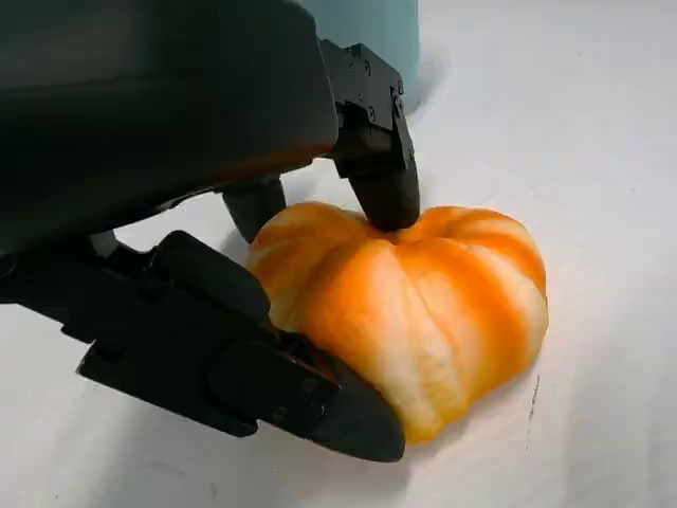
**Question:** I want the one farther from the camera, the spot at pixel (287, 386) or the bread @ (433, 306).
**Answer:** The bread @ (433, 306)

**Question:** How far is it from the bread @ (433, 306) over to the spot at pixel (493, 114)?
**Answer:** 14.8 cm

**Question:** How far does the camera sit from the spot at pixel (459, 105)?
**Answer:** 22.8 cm

